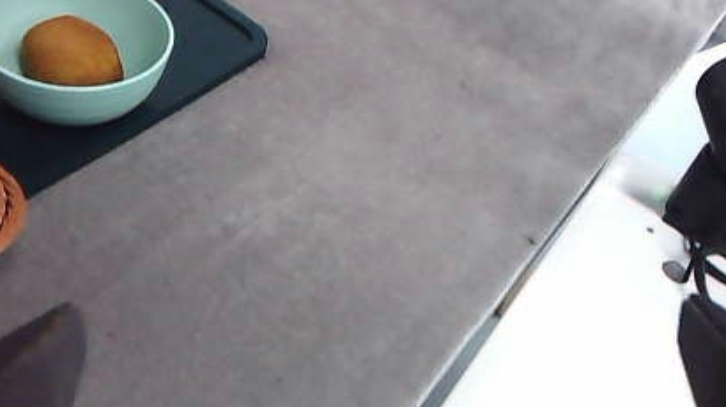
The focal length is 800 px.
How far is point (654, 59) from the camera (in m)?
0.78
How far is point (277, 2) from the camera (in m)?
0.69
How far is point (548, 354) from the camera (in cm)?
49.3
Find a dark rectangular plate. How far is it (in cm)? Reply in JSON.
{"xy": [209, 29], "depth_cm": 63.8}
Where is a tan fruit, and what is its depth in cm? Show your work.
Pixel: (73, 50)
Opposite edges: (22, 50), (117, 50)
Apparent size = 117 - 22 = 95 px
Physical size ≈ 5.8 cm
Distance from the camera = focal length · physical size / apparent size = 800 · 5.8 / 95 = 48.8 cm
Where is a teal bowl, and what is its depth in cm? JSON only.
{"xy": [91, 101], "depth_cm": 50.3}
